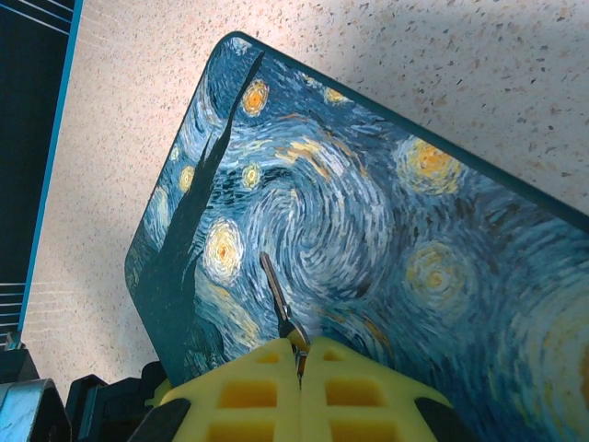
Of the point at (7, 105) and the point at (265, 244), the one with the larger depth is the point at (7, 105).
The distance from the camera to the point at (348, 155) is ten centimetres.
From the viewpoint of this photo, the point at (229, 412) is six centimetres away.
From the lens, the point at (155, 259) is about seventeen centimetres away.
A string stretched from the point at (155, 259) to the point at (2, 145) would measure fifty-eight centimetres.
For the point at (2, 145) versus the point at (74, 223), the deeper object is the point at (2, 145).
